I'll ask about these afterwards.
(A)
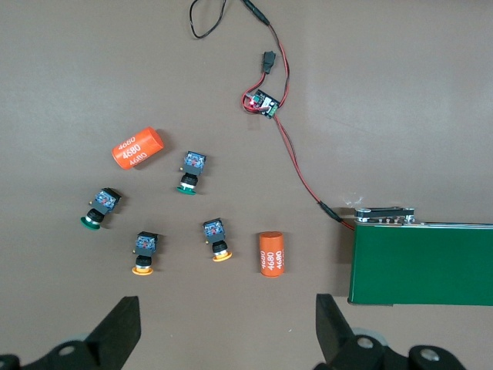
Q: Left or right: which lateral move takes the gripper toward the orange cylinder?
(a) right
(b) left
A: b
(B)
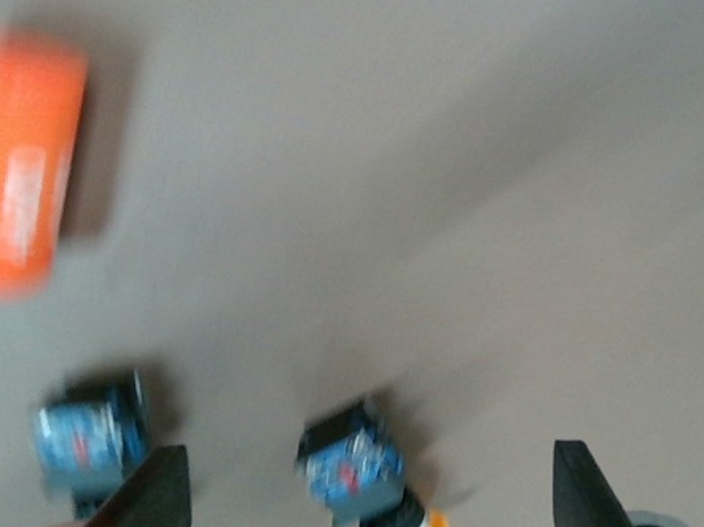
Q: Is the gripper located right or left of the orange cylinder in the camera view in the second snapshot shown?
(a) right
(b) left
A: a
